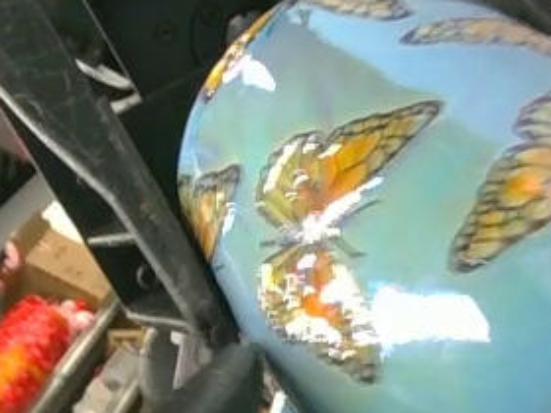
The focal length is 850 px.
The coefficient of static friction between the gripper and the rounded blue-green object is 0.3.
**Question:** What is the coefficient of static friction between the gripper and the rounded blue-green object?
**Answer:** The coefficient of static friction is 0.3.

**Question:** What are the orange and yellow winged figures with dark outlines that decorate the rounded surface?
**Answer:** Butterflies

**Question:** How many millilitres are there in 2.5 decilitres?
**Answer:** There are 250 millilitres in 2.5 decilitres.

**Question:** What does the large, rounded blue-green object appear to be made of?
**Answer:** Glazed ceramic

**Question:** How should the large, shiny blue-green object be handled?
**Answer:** It should be held gently but securely, as its smooth surface could slip and it may break if dropped.

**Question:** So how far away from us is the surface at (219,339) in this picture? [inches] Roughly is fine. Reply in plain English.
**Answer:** 6 in from the camera.

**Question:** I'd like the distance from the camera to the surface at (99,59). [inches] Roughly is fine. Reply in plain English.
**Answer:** 10 in, roughly.

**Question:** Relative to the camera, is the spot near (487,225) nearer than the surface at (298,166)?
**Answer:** Yes.

